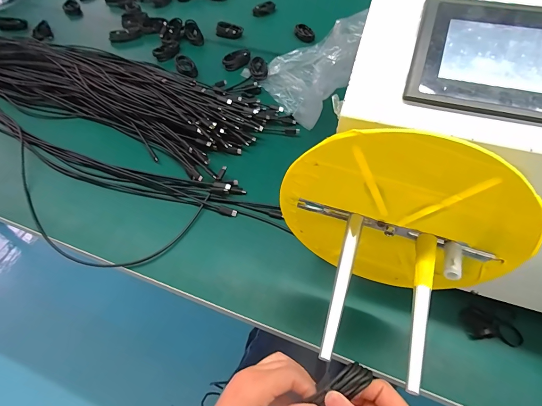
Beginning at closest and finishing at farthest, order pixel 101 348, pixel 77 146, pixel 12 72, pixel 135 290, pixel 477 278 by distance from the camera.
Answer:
1. pixel 477 278
2. pixel 77 146
3. pixel 12 72
4. pixel 135 290
5. pixel 101 348

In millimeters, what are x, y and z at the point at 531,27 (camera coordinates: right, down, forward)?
(204, -138, 239)

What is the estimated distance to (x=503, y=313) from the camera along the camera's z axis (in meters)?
0.37

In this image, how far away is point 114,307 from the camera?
1526mm

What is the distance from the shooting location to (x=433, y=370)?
34.8 centimetres

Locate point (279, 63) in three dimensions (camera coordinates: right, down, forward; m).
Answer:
(0.019, -0.307, 0.684)

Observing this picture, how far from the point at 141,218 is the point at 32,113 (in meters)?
0.34

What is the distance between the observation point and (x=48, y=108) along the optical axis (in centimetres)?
61.6

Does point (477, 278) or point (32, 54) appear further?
point (32, 54)

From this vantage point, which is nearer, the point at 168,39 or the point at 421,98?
the point at 421,98

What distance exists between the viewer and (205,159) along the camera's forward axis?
523mm

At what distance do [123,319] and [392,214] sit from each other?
1578 mm

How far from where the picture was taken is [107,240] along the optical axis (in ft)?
1.58

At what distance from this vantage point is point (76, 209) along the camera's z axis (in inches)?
18.73

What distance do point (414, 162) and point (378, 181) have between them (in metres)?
0.03

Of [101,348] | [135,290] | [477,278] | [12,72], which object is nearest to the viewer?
[477,278]

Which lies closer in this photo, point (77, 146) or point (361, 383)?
point (361, 383)

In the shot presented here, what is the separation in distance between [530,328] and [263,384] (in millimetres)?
325

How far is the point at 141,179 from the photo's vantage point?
0.52m

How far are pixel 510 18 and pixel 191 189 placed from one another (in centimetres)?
42.5

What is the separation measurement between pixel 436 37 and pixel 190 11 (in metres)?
0.87

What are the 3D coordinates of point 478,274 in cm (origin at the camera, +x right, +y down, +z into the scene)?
(18.0, 6.2, 26.7)

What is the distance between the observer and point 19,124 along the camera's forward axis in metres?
0.58
